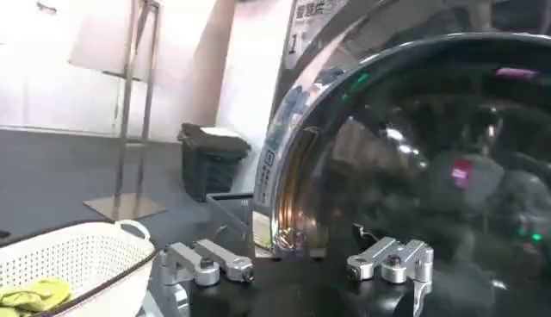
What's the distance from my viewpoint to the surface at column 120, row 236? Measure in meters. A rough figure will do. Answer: 0.84 meters.
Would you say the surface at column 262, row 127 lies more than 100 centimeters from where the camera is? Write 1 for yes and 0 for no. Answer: 1
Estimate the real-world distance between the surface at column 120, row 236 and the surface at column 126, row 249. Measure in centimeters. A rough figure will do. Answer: 4 centimeters.
